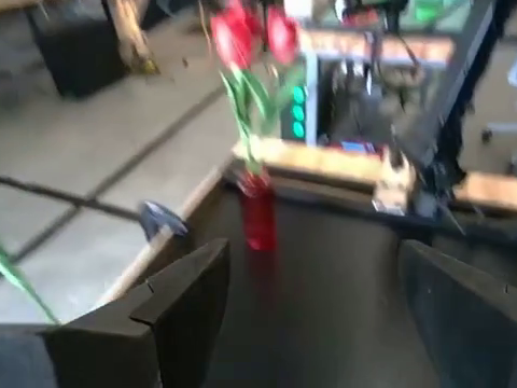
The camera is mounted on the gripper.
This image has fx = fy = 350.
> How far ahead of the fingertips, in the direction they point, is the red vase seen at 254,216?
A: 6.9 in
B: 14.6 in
B
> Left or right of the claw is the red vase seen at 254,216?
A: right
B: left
B
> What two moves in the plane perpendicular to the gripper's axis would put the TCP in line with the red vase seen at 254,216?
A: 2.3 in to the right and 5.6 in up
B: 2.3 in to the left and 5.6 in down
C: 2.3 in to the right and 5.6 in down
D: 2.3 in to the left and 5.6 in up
B
